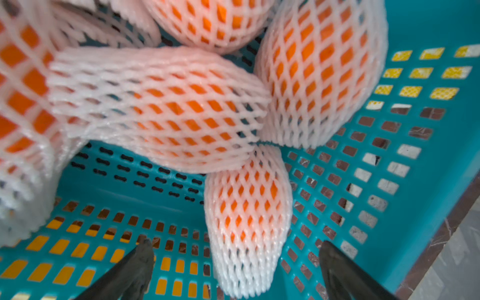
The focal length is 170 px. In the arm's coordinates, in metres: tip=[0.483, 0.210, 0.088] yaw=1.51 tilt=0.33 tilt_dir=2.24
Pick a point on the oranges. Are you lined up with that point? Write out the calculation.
Oranges: pixel (245, 207)
Spot straight below the gripper: (230, 230)
Gap right in the image ≈ 0.010 m
Gap up in the image ≈ 0.013 m
Image right, in the arm's axes = (cos(yaw), sin(yaw)) = (cos(1.51), sin(1.51)) = (0.061, 0.998)
Image up, in the arm's axes = (-sin(yaw), cos(yaw)) = (-0.998, 0.061)
Move = gap right × image right + gap up × image up = 0.010 × (0.061, 0.998) + 0.013 × (-0.998, 0.061) = (-0.012, 0.011) m
New position = tip + move = (0.483, 0.210) + (-0.012, 0.011) = (0.471, 0.221) m
Distance to move = √((-0.012)² + 0.011²) = 0.016 m
Lined up (within 0.02 m)? 0.016 < 0.02, so yes
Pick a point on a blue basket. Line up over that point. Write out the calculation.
Blue basket: pixel (428, 182)
Spot straight below the gripper: (230, 230)
Gap right in the image ≈ 0.100 m
Gap up in the image ≈ 0.036 m
Image right, in the arm's axes = (cos(yaw), sin(yaw)) = (cos(1.51), sin(1.51)) = (0.061, 0.998)
Image up, in the arm's axes = (-sin(yaw), cos(yaw)) = (-0.998, 0.061)
Move = gap right × image right + gap up × image up = 0.100 × (0.061, 0.998) + 0.036 × (-0.998, 0.061) = (-0.030, 0.102) m
New position = tip + move = (0.483, 0.210) + (-0.030, 0.102) = (0.453, 0.312) m
Distance to move = √((-0.030)² + 0.102²) = 0.106 m
Lined up already (within 0.02 m)? 0.106 ≥ 0.02, so no
